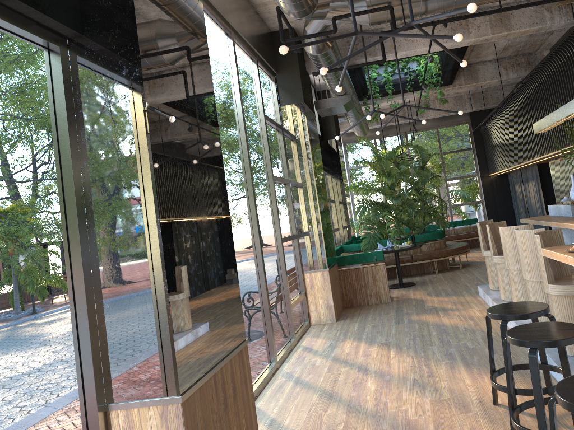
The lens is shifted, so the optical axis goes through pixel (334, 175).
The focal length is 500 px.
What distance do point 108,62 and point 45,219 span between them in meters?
0.82

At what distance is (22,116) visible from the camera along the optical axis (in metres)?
2.23

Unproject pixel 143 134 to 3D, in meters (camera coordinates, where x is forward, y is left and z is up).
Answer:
(2.46, 0.94, 0.20)

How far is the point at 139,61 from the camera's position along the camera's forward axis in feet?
8.17

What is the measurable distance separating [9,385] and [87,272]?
1.94 ft

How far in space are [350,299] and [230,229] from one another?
5162 mm

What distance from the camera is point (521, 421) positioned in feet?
10.7

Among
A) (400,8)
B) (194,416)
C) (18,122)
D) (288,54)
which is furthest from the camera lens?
(288,54)

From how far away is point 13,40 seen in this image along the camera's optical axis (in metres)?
2.25

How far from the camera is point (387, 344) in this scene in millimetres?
5627

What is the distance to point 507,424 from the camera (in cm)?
326

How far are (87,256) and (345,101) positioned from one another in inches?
248

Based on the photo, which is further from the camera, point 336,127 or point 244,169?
point 336,127

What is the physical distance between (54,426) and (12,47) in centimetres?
168

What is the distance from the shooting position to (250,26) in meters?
6.34

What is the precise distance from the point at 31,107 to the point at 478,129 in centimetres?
1394

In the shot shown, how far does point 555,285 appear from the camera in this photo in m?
3.95

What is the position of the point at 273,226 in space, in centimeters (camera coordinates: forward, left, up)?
(630, 77, -65)

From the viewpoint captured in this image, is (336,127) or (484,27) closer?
(484,27)

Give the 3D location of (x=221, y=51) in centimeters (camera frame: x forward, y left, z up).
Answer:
(529, 120, 131)

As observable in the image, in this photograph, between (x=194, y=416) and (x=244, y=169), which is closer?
(x=194, y=416)

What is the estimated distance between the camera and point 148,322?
240 centimetres

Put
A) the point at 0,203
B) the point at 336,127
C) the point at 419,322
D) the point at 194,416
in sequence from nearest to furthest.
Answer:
the point at 0,203
the point at 194,416
the point at 419,322
the point at 336,127
